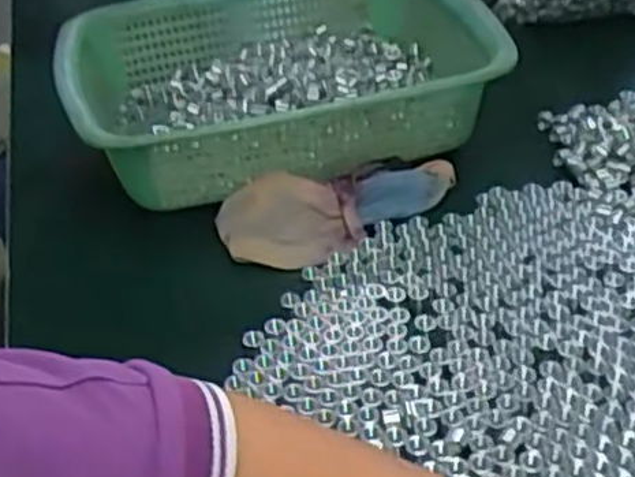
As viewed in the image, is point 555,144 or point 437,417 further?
point 555,144

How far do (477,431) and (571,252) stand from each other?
0.510ft

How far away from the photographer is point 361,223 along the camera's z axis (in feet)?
1.910

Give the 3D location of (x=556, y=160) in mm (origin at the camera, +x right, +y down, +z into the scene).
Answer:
(170, -55, 630)

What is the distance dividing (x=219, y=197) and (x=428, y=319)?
169mm

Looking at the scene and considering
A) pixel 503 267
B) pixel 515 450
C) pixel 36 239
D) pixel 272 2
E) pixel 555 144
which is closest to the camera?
pixel 515 450

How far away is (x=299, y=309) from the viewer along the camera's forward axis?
1.709 ft

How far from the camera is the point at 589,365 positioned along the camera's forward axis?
0.473m

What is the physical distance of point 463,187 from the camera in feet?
2.004

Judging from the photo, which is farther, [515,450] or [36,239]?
[36,239]

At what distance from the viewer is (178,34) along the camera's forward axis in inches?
28.42

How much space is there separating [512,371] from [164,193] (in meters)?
0.257

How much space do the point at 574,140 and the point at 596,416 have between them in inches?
10.10

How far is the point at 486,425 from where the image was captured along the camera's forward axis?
1.461 feet

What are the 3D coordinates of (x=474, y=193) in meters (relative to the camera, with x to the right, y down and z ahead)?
(0.108, -0.031, 0.606)

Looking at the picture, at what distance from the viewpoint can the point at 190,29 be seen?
720mm

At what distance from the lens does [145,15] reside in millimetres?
700

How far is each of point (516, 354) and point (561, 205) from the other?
5.47 inches

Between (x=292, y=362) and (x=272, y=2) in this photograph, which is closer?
(x=292, y=362)

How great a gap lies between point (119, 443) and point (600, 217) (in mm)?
383

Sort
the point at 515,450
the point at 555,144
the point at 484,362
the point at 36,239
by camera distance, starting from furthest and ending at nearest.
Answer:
the point at 36,239 > the point at 555,144 > the point at 484,362 > the point at 515,450

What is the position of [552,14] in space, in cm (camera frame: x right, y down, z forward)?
(20.6, -19.6, 77.8)

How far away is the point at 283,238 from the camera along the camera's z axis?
1.871 feet
